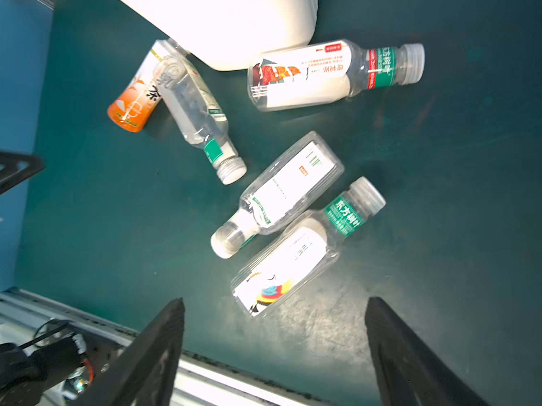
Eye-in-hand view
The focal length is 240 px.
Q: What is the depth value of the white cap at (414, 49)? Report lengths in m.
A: 0.266m
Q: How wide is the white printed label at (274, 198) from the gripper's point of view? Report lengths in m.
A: 0.041m
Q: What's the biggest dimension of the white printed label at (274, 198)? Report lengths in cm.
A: 11.4cm
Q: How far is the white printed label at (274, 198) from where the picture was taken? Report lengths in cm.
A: 29.8cm
